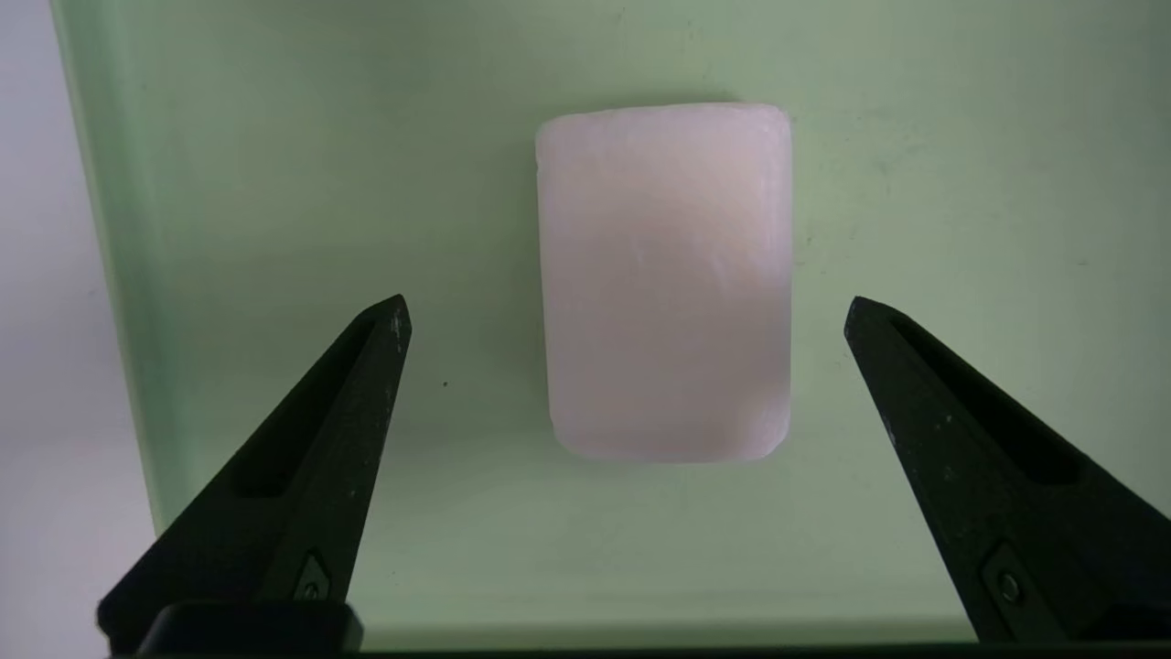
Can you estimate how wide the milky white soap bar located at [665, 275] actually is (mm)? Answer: About 59 mm.
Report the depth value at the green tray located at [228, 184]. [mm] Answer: About 170 mm.
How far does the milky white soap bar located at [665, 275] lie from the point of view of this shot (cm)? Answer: About 13.9 cm.
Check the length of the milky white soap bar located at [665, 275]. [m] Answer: About 0.085 m.
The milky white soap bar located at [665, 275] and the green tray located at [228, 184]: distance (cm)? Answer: About 13.0 cm.
